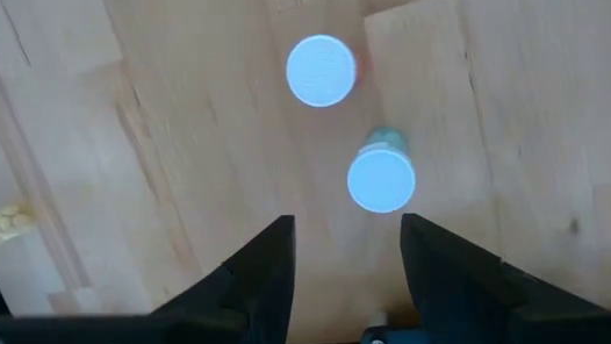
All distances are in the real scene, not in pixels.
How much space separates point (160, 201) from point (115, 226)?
0.044 meters

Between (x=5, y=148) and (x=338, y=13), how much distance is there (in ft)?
0.822

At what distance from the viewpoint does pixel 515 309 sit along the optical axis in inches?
2.25

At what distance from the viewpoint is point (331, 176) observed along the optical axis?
21.4cm

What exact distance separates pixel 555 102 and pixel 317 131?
11.9 cm

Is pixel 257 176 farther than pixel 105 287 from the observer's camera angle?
No

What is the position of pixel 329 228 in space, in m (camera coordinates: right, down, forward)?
(0.014, 0.033, 0.223)

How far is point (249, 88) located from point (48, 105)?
142 millimetres

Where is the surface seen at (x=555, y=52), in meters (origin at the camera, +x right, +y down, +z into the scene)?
(0.117, -0.056, 0.169)

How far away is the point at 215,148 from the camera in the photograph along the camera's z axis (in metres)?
0.227

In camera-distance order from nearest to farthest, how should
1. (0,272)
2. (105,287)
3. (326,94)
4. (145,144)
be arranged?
(326,94) < (145,144) < (105,287) < (0,272)

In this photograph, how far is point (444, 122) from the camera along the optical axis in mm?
190

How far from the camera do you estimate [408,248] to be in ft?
0.340

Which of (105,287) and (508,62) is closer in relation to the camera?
(508,62)

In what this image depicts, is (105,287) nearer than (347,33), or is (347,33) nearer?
(347,33)

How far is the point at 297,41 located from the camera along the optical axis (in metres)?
0.198

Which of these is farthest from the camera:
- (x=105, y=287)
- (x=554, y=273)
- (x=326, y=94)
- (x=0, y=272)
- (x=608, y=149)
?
(x=0, y=272)

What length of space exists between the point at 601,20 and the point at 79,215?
0.326 m

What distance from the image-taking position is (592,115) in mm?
172

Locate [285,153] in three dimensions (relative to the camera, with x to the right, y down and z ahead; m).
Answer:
(-0.011, -0.010, 0.217)

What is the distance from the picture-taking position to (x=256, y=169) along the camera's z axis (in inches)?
8.84

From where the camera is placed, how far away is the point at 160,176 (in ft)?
0.796

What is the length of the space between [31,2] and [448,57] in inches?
9.73
